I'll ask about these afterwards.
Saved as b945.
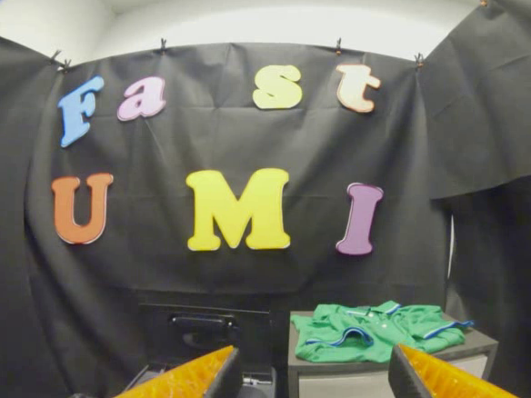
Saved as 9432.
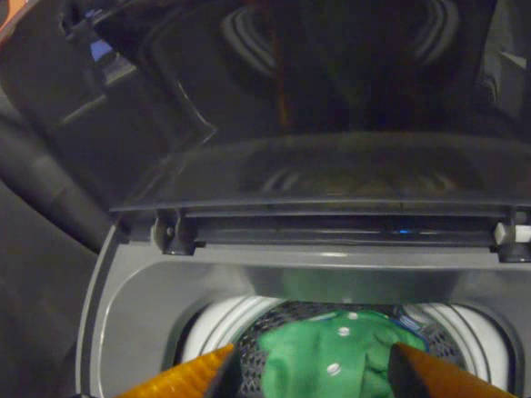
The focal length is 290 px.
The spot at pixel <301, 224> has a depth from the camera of 0.176 meters.
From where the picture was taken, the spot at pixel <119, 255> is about 0.208 meters away.
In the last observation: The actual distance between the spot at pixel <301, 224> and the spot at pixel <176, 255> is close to 0.089 meters.
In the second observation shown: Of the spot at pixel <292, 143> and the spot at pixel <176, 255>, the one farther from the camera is the spot at pixel <176, 255>.
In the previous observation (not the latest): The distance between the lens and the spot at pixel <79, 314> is 0.955 meters.
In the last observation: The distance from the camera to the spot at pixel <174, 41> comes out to 0.108 meters.
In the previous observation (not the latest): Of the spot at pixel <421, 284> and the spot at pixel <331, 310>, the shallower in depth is the spot at pixel <331, 310>.
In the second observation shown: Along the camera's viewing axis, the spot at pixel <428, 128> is 0.108 meters out.
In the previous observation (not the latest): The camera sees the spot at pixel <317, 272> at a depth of 1.009 meters.
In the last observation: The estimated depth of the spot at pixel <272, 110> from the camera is 0.128 meters.
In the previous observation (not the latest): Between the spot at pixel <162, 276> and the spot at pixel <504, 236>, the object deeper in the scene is the spot at pixel <162, 276>.
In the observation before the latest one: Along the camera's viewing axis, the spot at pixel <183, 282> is 0.993 meters out.
